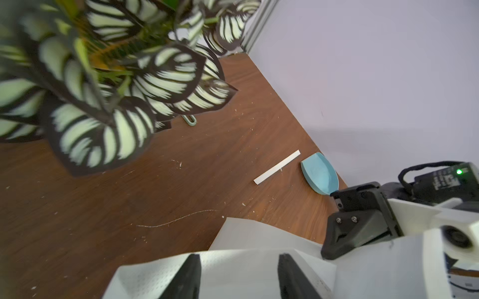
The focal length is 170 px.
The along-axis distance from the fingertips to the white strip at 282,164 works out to 15 in.
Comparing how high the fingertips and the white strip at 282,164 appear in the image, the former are lower.
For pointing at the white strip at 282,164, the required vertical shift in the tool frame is down.
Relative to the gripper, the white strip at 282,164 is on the right.
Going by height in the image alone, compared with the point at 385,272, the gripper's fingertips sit higher.
